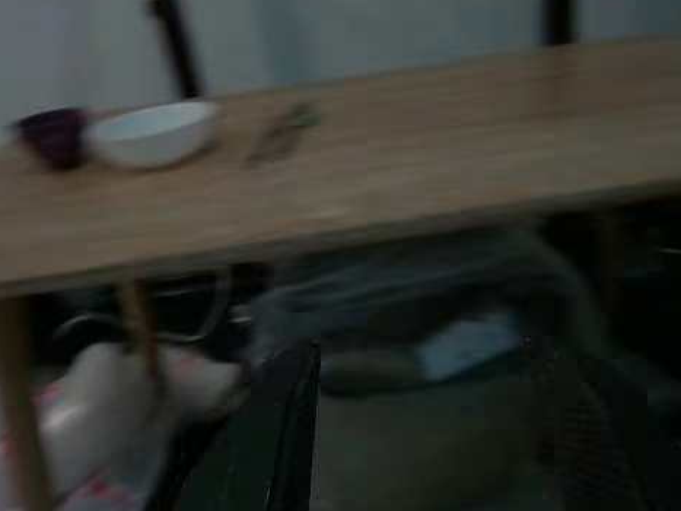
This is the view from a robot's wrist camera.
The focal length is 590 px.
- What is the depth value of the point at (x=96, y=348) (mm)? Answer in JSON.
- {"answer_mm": 1189}
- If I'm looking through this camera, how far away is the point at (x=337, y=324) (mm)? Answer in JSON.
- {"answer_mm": 879}
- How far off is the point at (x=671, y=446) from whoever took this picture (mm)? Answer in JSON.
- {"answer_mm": 77}
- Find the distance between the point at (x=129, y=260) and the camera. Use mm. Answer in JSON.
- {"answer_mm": 518}
